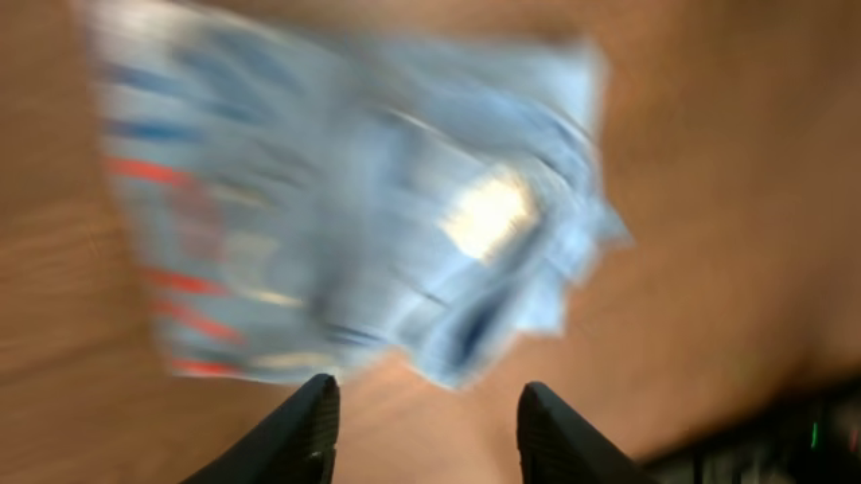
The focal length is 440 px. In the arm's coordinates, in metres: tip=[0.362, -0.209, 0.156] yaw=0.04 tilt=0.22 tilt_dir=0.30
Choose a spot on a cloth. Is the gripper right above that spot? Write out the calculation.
Cloth: at (357, 174)
Where the gripper would land: (367, 192)
Error right in the picture ≈ -0.006 m
Error up in the picture ≈ 0.010 m
Picture right, in the arm's axes = (cos(yaw), sin(yaw)) = (cos(0.04), sin(0.04)) = (0.999, 0.040)
Picture up, in the arm's axes = (-sin(yaw), cos(yaw)) = (-0.040, 0.999)
Move = error right × picture right + error up × picture up = -0.006 × (0.999, 0.040) + 0.010 × (-0.040, 0.999) = (-0.006, 0.010) m
Target = tip + move = (0.362, -0.209) + (-0.006, 0.010) = (0.356, -0.199) m
Length of the move = √((-0.006)² + 0.010²) = 0.012 m
Lined up (within 0.02 m)? 0.012 < 0.02, so yes
